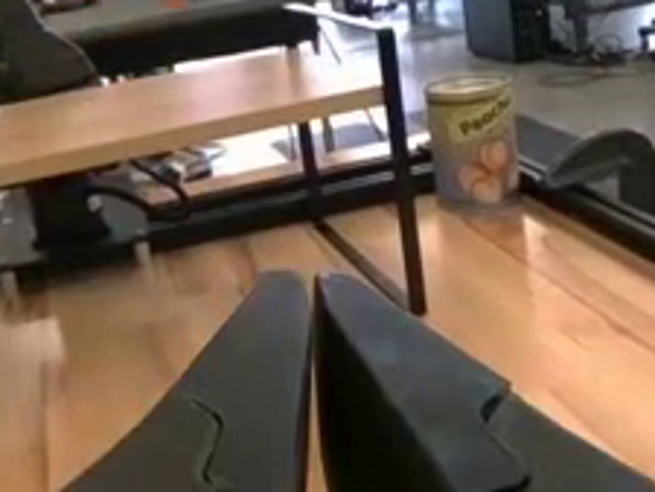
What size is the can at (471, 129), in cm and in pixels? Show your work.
Physical size: about 10.1 cm
Edges: (468, 76), (476, 203)
Size in pixels = sqrt((476 - 468)^2 + (203 - 76)^2) = 127 px
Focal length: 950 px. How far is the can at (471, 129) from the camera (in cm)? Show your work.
Distance from the camera = focal length * physical size / size in pixels = 950 * 10.1 / 127 = 75.6 cm
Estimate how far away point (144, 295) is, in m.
0.687
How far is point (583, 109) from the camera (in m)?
4.116
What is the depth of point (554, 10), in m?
5.095
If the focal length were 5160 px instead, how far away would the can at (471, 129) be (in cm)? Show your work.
Distance from the camera = focal length * physical size / size in pixels = 5160 * 10.1 / 127 = 410.4 cm
